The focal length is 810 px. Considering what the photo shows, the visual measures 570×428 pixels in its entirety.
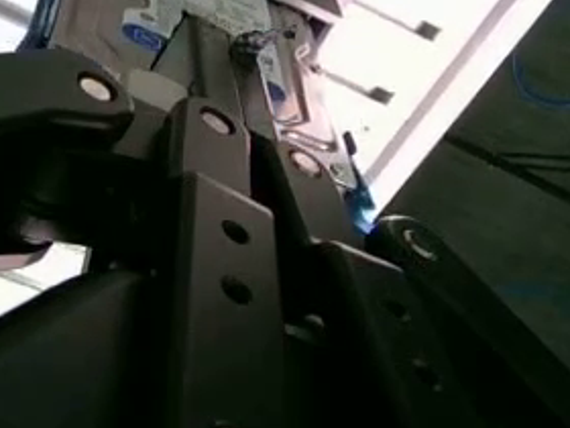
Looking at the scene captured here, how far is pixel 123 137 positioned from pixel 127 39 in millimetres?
135

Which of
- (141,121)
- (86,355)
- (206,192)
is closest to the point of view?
(86,355)

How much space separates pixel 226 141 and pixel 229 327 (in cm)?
4.3

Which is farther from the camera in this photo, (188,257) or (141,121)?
(141,121)

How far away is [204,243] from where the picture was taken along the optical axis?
0.090m

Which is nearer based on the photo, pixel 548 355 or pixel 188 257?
pixel 188 257

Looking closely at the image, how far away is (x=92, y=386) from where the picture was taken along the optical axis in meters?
0.073

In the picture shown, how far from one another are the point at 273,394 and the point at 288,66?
22.1 cm

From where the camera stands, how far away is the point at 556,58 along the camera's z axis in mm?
1338

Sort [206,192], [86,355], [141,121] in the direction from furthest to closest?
[141,121]
[206,192]
[86,355]

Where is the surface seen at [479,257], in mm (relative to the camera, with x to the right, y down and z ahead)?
(351, 76, 1584)

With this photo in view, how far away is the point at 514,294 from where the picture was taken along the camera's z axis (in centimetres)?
164.9

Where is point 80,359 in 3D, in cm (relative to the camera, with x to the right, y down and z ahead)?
(-1.9, 1.4, 7.5)

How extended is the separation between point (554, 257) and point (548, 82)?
1.233 ft

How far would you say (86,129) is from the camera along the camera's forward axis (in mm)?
106

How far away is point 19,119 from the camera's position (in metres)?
0.096

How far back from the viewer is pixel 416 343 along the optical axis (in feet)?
0.306

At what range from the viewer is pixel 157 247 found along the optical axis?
9.5 centimetres

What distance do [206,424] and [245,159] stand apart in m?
0.055

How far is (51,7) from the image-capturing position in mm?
239

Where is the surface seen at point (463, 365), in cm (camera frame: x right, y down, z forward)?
(2.3, 1.9, 11.3)

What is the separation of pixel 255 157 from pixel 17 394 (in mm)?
69

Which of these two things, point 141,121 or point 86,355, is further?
point 141,121
